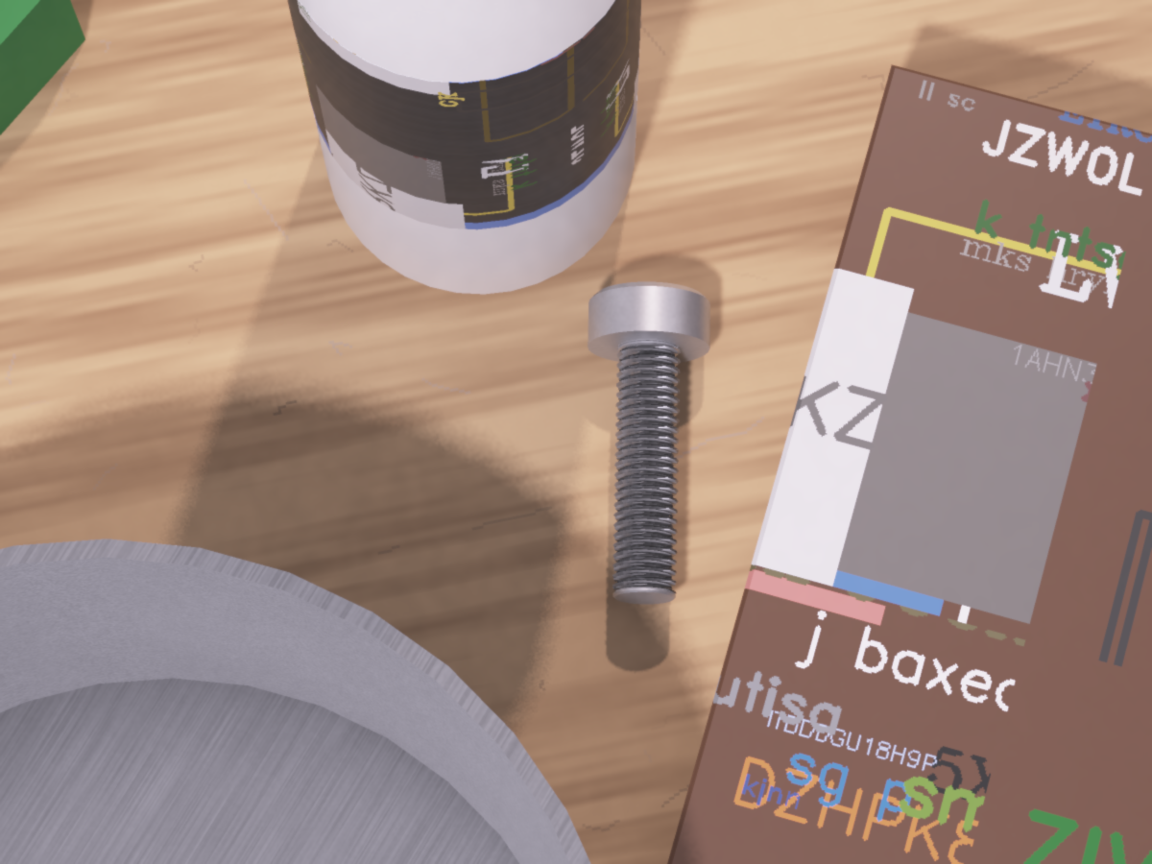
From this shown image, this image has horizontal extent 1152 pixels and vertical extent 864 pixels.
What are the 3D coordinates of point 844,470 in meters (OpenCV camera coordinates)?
(0.047, 0.007, 0.606)

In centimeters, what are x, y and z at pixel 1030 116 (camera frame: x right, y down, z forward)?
(8.3, -5.7, 62.3)

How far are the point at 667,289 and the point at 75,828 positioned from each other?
14.6cm

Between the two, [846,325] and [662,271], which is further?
[662,271]

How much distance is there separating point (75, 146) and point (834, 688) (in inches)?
7.31

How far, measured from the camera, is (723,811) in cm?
59.1

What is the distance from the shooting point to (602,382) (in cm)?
65.0

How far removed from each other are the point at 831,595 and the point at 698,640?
44 millimetres

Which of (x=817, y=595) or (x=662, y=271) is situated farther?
(x=662, y=271)

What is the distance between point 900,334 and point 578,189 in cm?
6.3

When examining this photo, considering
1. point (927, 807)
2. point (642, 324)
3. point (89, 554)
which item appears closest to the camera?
point (89, 554)

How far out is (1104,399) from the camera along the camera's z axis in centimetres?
60.9

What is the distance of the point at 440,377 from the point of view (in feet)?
2.13

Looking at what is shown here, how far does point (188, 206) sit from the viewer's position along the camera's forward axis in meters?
0.66

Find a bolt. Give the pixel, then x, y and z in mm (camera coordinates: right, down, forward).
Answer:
(647,421), at (13, -2, 631)

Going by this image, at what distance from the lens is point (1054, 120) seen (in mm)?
622

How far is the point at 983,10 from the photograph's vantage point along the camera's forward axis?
669 mm

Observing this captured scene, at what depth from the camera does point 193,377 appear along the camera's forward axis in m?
0.65
